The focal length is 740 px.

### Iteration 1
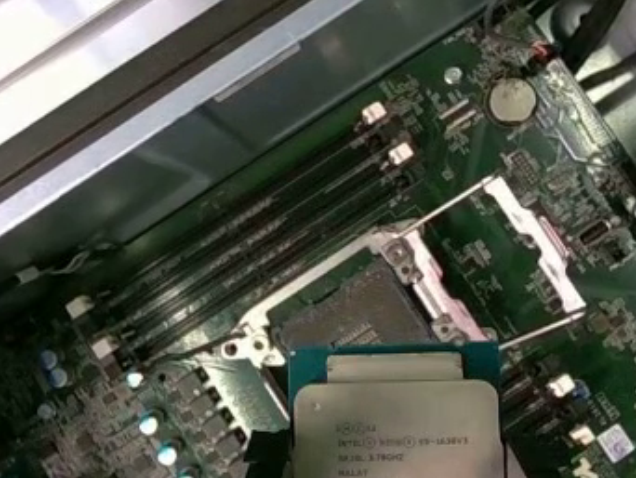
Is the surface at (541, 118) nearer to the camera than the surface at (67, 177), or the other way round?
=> The surface at (67, 177) is nearer.
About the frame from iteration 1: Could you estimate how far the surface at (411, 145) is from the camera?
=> Roughly 12.4 inches from the viewpoint.
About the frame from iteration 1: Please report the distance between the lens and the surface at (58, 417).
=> Approximately 13.0 inches.

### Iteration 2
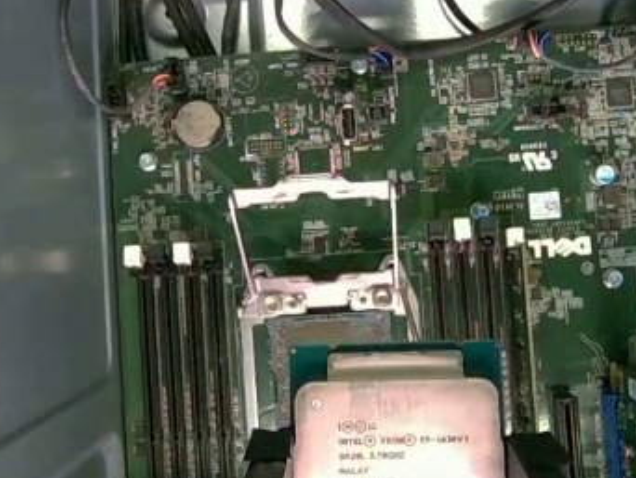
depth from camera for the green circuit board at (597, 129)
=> 12.0 inches or so.
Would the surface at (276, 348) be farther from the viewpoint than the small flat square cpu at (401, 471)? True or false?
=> True.

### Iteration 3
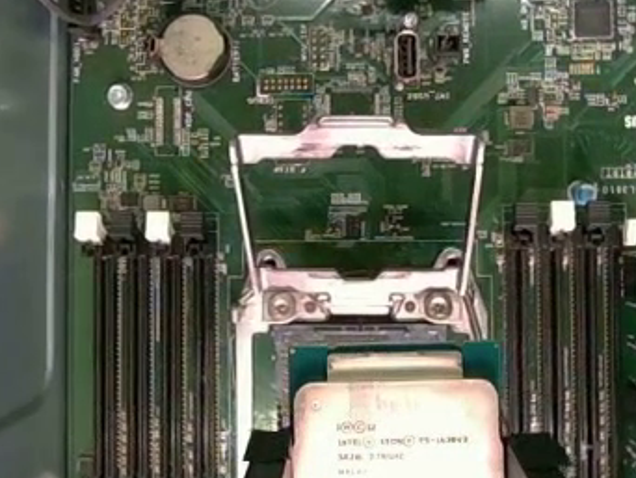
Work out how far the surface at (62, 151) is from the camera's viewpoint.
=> Looks like 9.0 inches.
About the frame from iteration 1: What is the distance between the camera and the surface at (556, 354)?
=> It's 12.4 inches away.
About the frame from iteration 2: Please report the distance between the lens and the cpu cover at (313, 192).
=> That's 12.5 inches.
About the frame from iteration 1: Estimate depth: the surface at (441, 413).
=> 6.0 inches or so.
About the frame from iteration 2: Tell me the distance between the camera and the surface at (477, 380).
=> Close to 5.9 inches.
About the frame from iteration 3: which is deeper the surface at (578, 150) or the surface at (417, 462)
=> The surface at (578, 150) is farther.
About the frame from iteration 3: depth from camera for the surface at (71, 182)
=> Roughly 9.1 inches from the viewpoint.
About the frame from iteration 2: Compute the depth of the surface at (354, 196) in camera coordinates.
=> Roughly 12.4 inches.
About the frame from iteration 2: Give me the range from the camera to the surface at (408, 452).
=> Maybe 5.8 inches.
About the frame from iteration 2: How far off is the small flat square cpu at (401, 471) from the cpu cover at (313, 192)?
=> 7.2 inches
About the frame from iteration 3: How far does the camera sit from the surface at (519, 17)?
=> I'd estimate 8.6 inches.
